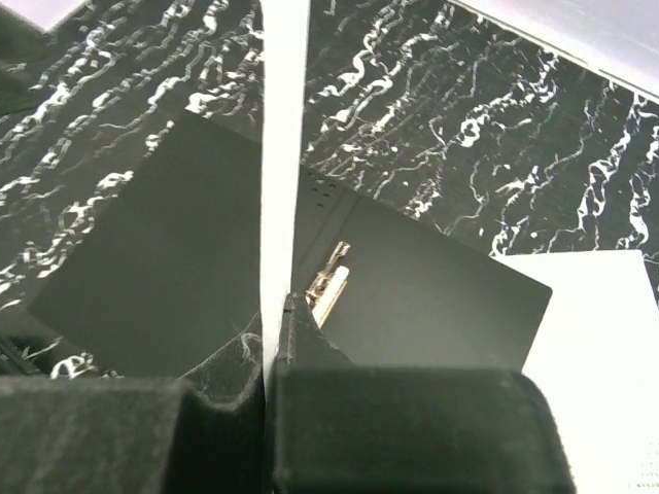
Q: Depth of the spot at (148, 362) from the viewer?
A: It's roughly 45.2 cm from the lens.
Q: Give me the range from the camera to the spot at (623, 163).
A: About 55.3 cm from the camera.
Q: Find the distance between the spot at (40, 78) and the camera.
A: That's 58.2 cm.
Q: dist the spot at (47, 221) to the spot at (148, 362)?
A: 21.6 cm or so.
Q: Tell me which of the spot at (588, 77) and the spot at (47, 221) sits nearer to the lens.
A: It's the spot at (47, 221).
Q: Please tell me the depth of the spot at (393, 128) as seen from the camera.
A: It's about 56.4 cm away.
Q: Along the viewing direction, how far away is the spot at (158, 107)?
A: Roughly 56.8 cm from the viewpoint.
